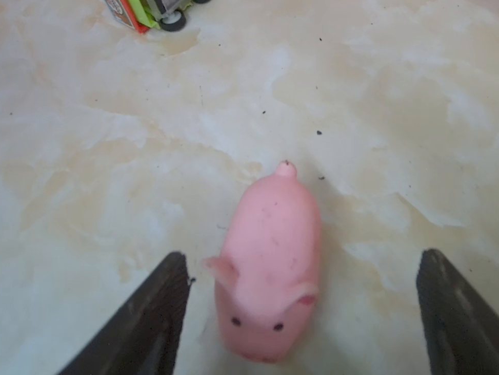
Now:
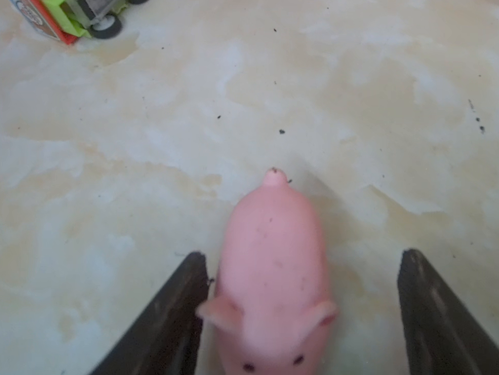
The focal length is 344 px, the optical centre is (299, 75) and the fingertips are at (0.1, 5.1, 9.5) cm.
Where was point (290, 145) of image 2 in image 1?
[325, 145]
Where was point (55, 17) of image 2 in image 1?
[133, 9]
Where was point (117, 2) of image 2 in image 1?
[184, 0]
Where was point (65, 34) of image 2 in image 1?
[139, 24]
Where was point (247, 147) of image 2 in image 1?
[287, 142]
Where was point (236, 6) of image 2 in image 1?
[287, 13]
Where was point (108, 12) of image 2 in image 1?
[176, 8]
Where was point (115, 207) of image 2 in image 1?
[170, 178]
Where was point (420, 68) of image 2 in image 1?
[455, 90]
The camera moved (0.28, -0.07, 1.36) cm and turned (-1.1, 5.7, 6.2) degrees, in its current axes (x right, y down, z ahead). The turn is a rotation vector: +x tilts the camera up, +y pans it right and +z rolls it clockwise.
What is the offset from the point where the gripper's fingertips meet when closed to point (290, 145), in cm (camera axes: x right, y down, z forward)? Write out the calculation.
Match in image 1: (325, 145)
Lens distortion: small
With the camera's turn undone = (325, 145) rotated by (1.1, -5.7, -6.2) degrees = (298, 137)
Shift in x = 298 - 290 = 8 px, too small to triangulate
Depth ≈ 13.3 cm
Right of the camera ≈ -0.3 cm
Down from the camera ≈ 2.5 cm
Offset = (right, down, depth) - fingertips = (-0.3, 2.5, 13.3) - (0.1, 5.1, 9.5) = (-0.4, -2.6, 3.8) cm
Between the fingers? no
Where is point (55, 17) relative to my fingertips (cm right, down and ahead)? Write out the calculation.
Match in image 1: (133, 9)
Lens distortion: small
With the camera's turn undone = (133, 9) rotated by (1.1, -5.7, -6.2) degrees = (81, 20)
Shift in x = 81 - 55 = 26 px
Pixels from centre = 81 - 299 = -218 px
Depth = (focal length × move right - pixels from centre × move ahead) / shift = (344 × 0.28 - (-218) × 1.36) / 26 = (96.32 - (-296.48)) / 26 = 392.8 / 26 = 15.1 cm
Right of the camera = (x - centre x) × depth / focal length = (55 - 299) × 15.1 / 344 = -10.7 cm
Down from the camera = (y - centre y) × depth / focal length = (17 - 75) × 15.1 / 344 = -2.5 cm
Offset = (right, down, depth) - fingertips = (-10.7, -2.5, 15.1) - (0.1, 5.1, 9.5) = (-10.8, -7.6, 5.6) cm
Between the fingers? no
